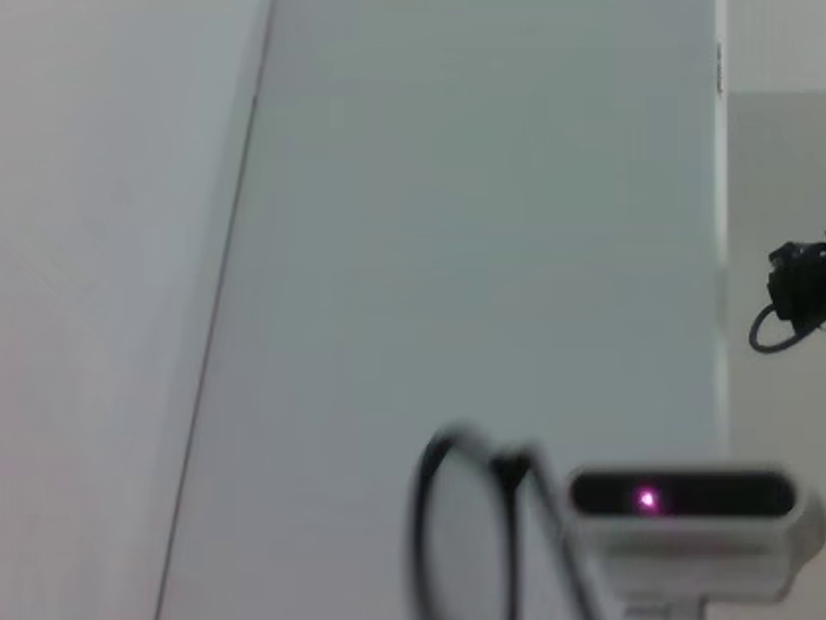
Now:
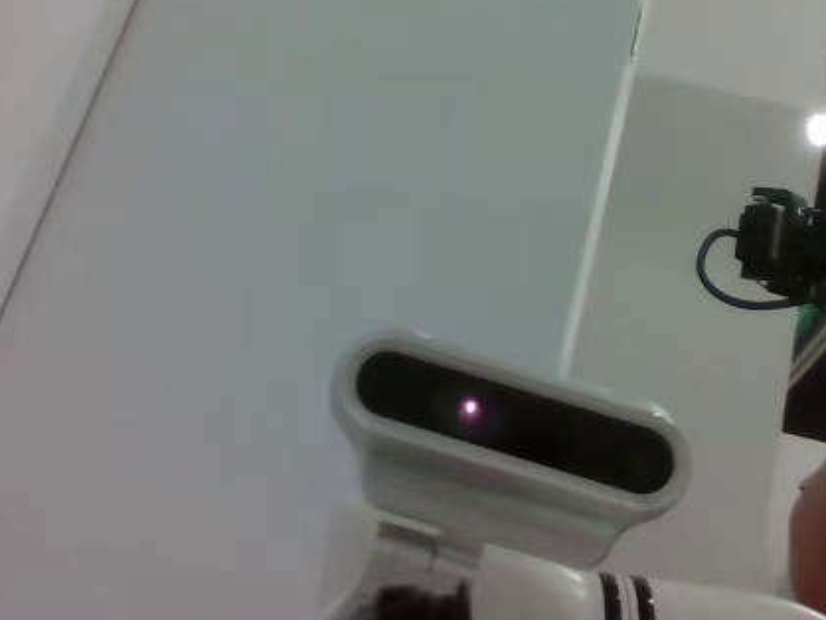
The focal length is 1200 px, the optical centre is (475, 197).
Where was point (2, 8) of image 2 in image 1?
[128, 188]
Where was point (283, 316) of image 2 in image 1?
[439, 416]
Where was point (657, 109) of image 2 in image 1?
[764, 121]
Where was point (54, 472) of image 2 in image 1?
[259, 608]
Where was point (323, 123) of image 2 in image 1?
[437, 223]
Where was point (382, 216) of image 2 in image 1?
[511, 300]
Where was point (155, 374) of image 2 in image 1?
[332, 495]
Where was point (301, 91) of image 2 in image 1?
[411, 198]
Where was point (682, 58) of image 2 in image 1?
[778, 65]
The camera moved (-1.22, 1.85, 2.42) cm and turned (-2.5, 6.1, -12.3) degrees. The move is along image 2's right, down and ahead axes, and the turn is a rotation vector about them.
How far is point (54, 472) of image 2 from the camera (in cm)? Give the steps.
In image 1: (259, 608)
Lens distortion: small
Without the rotation = (259, 608) rotated by (2.5, -6.1, 12.3) degrees = (49, 492)
Shift in y = 492 - 472 = 20 px
Pixels from centre = 492 - 197 = 295 px
Depth = (focal length * move down - pixels from centre * move ahead) / shift = (1200 * 1.85 - 295 * 2.42) / 20 = (2220 - 713.9) / 20 = 1506.1 / 20 = 75.3 cm
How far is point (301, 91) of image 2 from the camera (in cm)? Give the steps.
In image 1: (411, 198)
Lens distortion: small
Without the rotation = (411, 198) rotated by (2.5, -6.1, 12.3) degrees = (289, 118)
Shift in y = 118 - 91 = 27 px
Pixels from centre = 118 - 197 = -79 px
Depth = (focal length * move down - pixels from centre * move ahead) / shift = (1200 * 1.85 - (-79) * 2.42) / 27 = (2220 - (-191.18)) / 27 = 2411.18 / 27 = 89.3 cm
